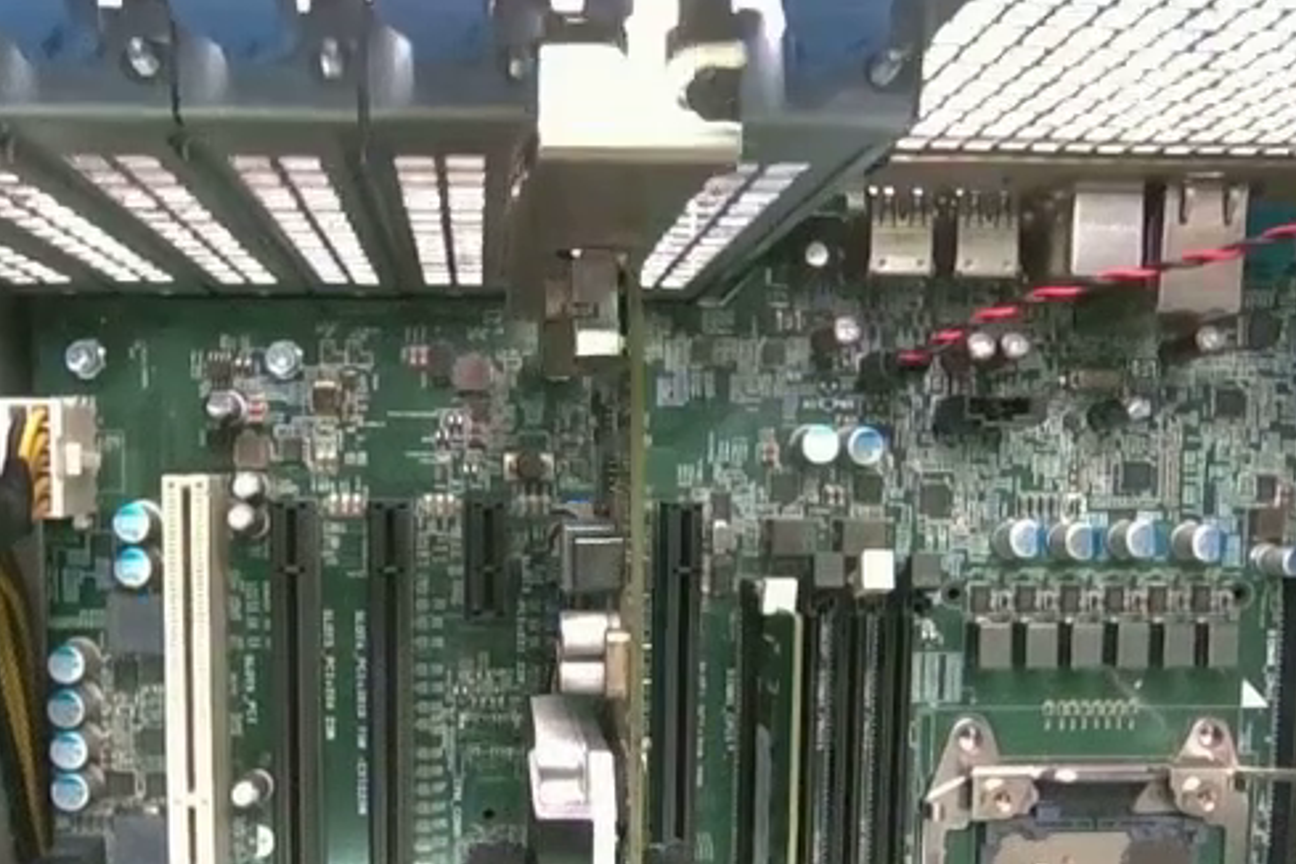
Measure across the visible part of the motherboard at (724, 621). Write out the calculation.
True span: about 27.4 cm
Opposite edges: (47, 581), (1277, 654)
Span in pixels = sqrt((1277 - 47)^2 + (654 - 581)^2) = 1232 px
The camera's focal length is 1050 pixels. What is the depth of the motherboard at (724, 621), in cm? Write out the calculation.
Distance from the camera = focal length * true span / span in pixels = 1050 * 27.4 / 1232 = 23.4 cm
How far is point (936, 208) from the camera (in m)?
0.212
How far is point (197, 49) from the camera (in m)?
0.111
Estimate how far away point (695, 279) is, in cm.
20.3
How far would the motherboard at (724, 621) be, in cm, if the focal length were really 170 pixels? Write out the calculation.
Distance from the camera = focal length * true span / span in pixels = 170 * 27.4 / 1232 = 3.8 cm
